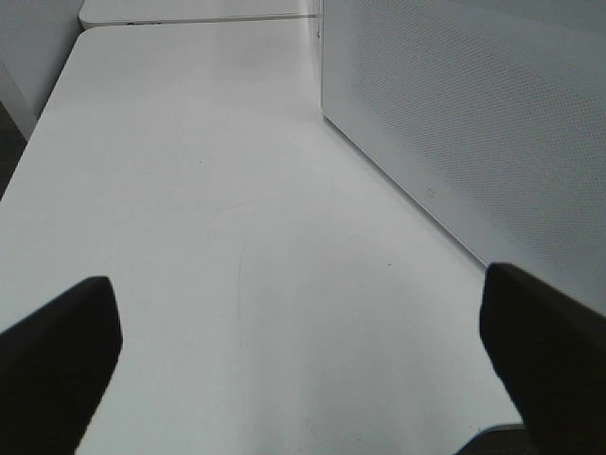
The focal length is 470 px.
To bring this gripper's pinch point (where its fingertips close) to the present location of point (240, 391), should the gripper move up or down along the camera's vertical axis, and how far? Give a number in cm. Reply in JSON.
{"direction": "down", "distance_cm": 10.8}

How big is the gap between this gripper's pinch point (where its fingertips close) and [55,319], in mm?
56

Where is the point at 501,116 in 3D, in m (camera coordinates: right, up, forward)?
(0.137, 0.062, 0.322)

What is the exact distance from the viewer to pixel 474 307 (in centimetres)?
39.6

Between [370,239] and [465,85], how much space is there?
16.5 cm

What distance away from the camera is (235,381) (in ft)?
1.184

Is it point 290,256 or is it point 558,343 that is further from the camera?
point 290,256

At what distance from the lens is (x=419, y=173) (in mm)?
433

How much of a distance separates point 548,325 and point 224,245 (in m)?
0.368

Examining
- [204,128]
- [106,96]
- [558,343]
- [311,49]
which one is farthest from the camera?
[311,49]

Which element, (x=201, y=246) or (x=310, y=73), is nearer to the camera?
(x=201, y=246)

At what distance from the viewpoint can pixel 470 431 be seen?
33.6cm

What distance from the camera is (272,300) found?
404 millimetres

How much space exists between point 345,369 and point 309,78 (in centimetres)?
37.9

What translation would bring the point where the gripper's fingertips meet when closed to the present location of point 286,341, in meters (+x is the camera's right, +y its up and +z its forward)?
(-0.012, -0.078, 0.259)

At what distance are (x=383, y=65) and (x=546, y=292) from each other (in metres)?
0.338

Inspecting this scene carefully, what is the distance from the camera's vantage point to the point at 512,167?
13.11 inches

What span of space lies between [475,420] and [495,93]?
231 millimetres

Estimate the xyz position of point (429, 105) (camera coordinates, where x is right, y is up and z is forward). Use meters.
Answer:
(0.104, 0.082, 0.380)

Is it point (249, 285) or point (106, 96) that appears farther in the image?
point (106, 96)

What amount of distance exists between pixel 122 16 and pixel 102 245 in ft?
1.384

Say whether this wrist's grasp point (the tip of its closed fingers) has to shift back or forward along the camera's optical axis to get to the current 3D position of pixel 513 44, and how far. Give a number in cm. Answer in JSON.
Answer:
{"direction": "forward", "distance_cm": 16.9}

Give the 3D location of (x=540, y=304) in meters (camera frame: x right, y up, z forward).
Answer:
(0.049, -0.020, 0.096)

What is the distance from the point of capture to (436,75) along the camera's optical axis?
1.176 feet

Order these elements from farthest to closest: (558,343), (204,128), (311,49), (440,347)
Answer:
(311,49) > (204,128) > (440,347) > (558,343)

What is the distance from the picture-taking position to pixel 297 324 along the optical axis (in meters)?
0.389

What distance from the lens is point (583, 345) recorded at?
0.083m
